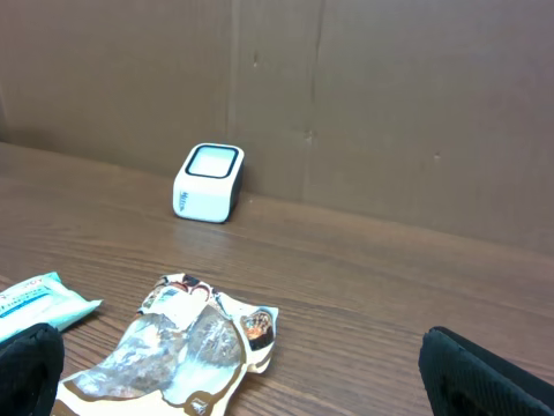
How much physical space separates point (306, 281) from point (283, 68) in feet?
1.110

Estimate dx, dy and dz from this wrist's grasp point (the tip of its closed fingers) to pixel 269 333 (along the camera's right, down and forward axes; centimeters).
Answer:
(0.2, 7.3, 22.9)

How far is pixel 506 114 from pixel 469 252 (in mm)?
190

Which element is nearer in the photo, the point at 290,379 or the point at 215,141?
the point at 290,379

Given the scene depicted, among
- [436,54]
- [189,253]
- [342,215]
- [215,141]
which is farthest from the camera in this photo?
[215,141]

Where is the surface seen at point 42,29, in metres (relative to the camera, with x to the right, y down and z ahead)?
(-0.486, -0.370, 0.727)

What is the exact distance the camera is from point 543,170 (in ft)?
1.731

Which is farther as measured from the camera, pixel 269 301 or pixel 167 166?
pixel 167 166

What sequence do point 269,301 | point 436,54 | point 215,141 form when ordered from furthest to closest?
1. point 215,141
2. point 436,54
3. point 269,301

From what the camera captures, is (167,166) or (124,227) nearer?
(124,227)

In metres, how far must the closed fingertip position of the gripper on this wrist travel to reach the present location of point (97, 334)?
0.302

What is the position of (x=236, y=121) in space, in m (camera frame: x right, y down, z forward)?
(-0.072, -0.150, 0.651)

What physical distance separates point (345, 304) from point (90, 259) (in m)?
0.309

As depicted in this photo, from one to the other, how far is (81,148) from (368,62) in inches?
24.89

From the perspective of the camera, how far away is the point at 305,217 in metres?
0.605

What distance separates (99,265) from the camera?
437 millimetres

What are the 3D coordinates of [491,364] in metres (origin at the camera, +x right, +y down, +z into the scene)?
(0.041, 0.030, 0.075)

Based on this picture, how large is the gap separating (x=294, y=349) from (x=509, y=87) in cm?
43.1

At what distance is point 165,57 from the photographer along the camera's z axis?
653 millimetres

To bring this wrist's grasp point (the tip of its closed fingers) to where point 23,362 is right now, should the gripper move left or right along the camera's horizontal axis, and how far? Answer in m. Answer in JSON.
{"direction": "left", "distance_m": 0.045}

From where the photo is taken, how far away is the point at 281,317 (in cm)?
38.6

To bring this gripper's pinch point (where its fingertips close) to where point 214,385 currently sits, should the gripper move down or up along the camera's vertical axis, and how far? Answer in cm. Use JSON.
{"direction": "down", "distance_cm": 9.9}

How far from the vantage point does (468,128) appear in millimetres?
538

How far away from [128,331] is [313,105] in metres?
0.430

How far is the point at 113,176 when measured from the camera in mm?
705

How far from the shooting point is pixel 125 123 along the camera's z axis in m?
0.737

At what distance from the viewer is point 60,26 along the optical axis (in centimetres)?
70.8
